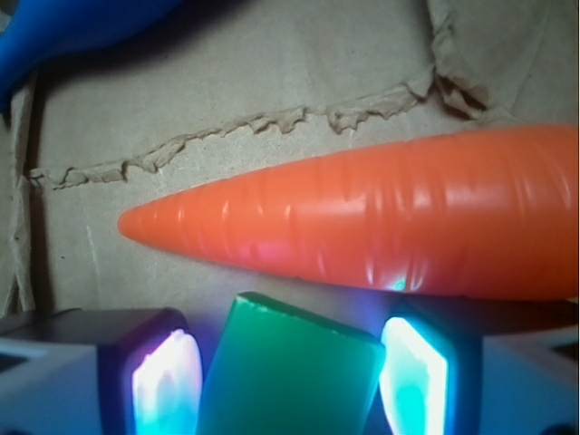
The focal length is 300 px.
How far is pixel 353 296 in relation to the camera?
6.5cm

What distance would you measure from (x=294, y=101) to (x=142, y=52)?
45 mm

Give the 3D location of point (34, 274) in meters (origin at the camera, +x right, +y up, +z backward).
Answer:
(-0.064, -0.014, -0.075)

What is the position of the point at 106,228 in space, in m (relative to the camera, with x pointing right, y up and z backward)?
(-0.042, -0.002, -0.074)

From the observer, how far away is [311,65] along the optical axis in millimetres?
72

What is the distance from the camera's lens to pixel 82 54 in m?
0.082

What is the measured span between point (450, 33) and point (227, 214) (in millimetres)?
68

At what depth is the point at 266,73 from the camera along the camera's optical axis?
7.4 cm

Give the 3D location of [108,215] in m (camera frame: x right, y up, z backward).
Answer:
(-0.042, 0.002, -0.074)

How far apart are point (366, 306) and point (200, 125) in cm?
5.8

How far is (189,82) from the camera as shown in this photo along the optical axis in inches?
2.99

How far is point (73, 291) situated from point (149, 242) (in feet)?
0.083

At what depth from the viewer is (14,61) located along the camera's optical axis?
69 mm

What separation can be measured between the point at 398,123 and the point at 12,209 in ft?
0.323

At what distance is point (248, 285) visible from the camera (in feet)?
0.223

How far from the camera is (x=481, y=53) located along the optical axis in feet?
0.217

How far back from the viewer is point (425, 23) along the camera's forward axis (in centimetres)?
7.0

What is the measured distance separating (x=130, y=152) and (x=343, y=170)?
54 millimetres
